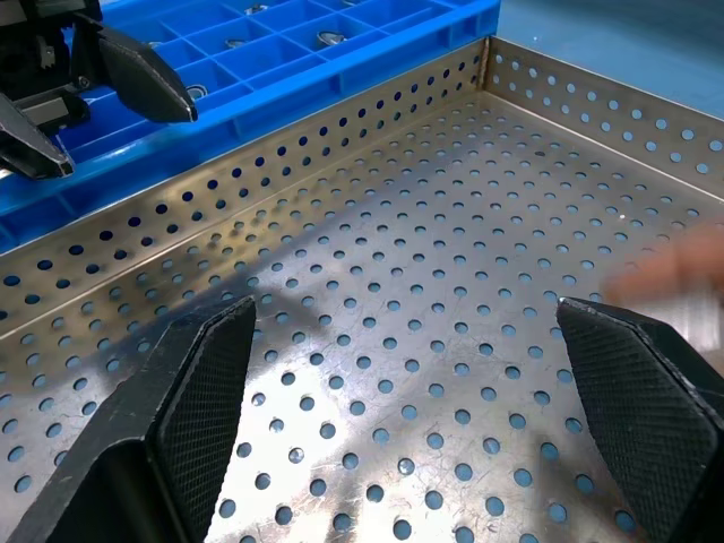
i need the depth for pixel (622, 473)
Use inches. I'd say 3.0 in.
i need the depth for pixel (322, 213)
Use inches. I'd say 10.4 in.
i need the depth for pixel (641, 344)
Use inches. I'd say 2.9 in.
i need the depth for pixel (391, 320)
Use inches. I'd say 8.3 in.
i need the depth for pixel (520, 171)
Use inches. I'd say 10.7 in.
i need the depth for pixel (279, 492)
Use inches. I'd say 6.5 in.
